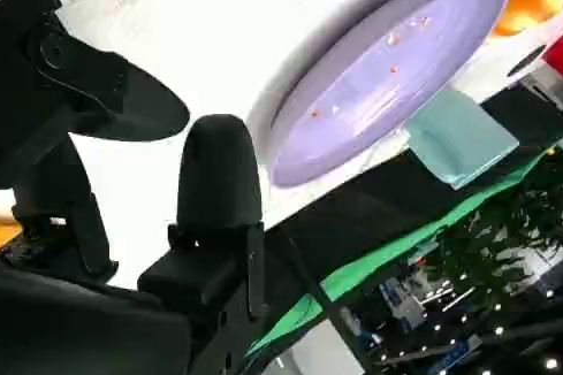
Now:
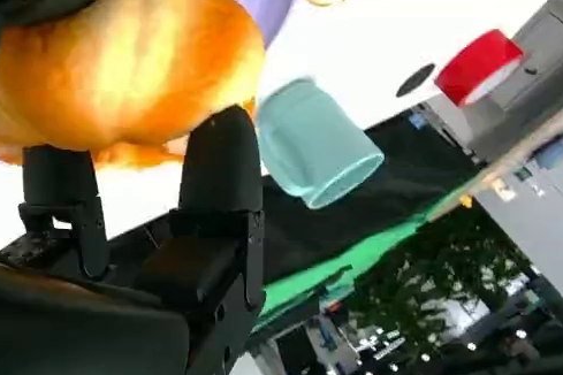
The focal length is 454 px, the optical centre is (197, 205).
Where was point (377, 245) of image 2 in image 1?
[472, 203]
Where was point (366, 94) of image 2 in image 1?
[484, 82]
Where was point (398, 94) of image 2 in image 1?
[509, 75]
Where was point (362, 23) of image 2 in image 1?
hidden
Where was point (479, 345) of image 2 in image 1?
[556, 292]
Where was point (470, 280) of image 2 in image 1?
[548, 226]
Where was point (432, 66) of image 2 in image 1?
[542, 46]
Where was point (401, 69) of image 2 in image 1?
[516, 56]
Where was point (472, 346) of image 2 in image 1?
[550, 294]
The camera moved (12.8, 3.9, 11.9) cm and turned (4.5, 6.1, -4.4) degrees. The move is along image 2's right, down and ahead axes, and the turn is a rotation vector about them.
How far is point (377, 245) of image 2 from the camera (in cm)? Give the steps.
Match in image 1: (472, 203)
Lens distortion: small
Corrected for the turn = (472, 203) rotated by (-4.5, -6.1, 4.4) degrees = (409, 256)
Disparity in x = 409 - 377 = 32 px
Pixels from centre = 409 - 197 = 212 px
Depth = (focal length × move right - pixels from centre × move ahead) / disparity = (454 × 12.8 - 212 × 11.9) / 32 = (5811.2 - 2522.8) / 32 = 3288.4 / 32 = 102.8 cm
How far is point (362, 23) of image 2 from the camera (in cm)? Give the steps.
Match in image 1: hidden, so can't triangulate
Depth ≈ 38.4 cm
